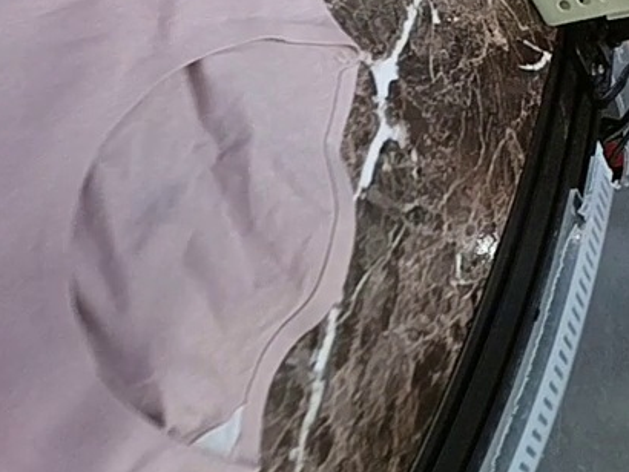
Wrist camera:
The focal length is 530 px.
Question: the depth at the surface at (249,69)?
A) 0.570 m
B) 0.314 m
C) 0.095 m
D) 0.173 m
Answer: D

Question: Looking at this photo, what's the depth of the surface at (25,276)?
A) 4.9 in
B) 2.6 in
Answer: A

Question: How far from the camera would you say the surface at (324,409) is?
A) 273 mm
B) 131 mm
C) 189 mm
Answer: C

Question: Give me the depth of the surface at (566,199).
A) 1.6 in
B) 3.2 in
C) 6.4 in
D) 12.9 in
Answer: D

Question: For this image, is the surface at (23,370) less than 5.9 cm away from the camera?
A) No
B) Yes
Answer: A

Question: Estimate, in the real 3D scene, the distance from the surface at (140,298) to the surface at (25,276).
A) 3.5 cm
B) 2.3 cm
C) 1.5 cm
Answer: A

